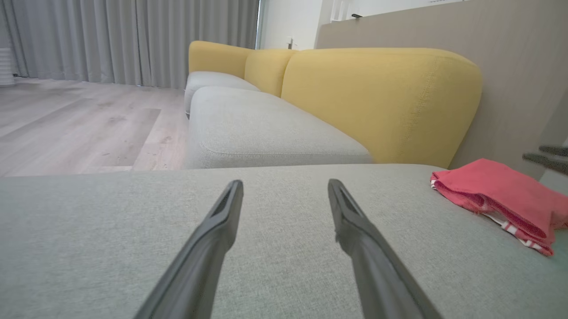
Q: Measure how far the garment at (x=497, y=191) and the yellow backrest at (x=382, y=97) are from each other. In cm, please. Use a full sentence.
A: The 3D distance between the garment at (x=497, y=191) and the yellow backrest at (x=382, y=97) comes to 49.3 centimeters.
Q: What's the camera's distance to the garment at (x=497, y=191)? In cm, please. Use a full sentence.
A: The picture puts the garment at (x=497, y=191) at a depth of 31.3 centimeters.
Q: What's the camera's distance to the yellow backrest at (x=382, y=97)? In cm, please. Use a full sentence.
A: The yellow backrest at (x=382, y=97) has a depth from the camera of 72.2 centimeters.
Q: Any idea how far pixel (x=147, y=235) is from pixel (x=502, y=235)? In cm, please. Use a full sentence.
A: Between pixel (x=147, y=235) and pixel (x=502, y=235), the distance is 43.7 centimeters.
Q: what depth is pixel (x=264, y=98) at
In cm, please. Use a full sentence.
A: Along the camera's viewing axis, pixel (x=264, y=98) is 115.7 centimeters out.
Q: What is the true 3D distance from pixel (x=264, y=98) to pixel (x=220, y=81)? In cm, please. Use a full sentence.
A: In the real scene, pixel (x=264, y=98) and pixel (x=220, y=81) are separated by 69.9 centimeters, point to point.
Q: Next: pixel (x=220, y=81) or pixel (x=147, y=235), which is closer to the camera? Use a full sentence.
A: Of pixel (x=220, y=81) and pixel (x=147, y=235), the one in front from the camera's view is pixel (x=147, y=235).
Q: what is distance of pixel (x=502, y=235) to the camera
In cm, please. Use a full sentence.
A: In camera coordinates, pixel (x=502, y=235) has a depth of 28.4 centimeters.
